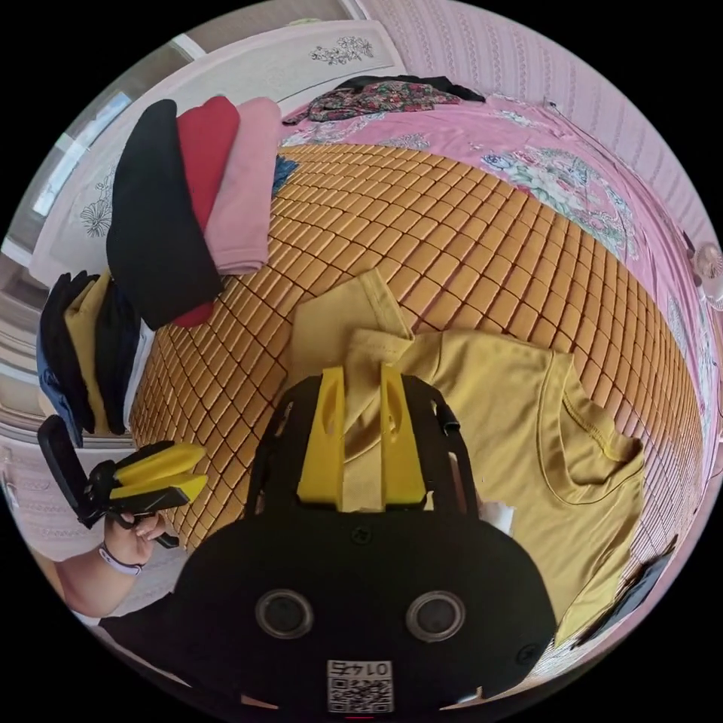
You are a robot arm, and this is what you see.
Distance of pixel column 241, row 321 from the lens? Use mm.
232
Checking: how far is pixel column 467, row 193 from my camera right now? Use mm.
194
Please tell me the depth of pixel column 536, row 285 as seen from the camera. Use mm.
159
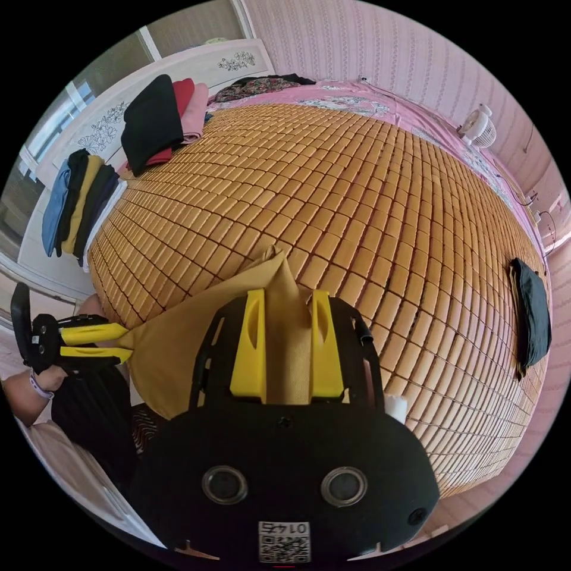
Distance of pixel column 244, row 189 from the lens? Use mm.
231
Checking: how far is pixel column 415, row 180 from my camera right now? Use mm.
206
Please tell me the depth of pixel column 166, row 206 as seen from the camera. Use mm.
245
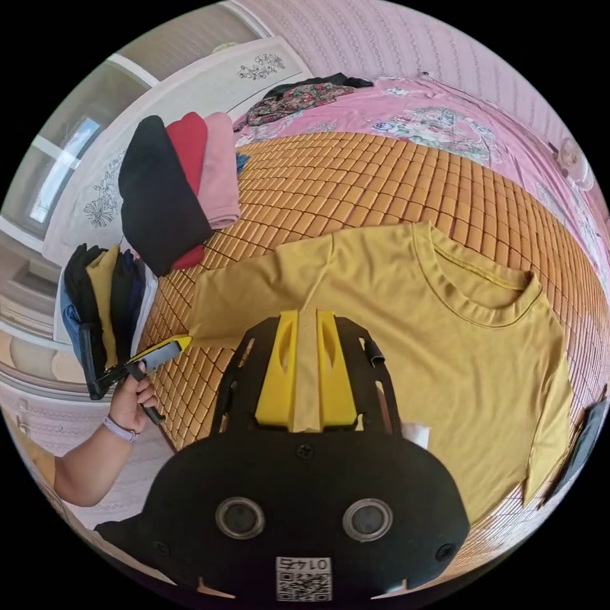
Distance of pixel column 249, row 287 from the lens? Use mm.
256
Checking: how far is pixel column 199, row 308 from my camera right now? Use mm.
288
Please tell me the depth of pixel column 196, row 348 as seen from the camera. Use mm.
269
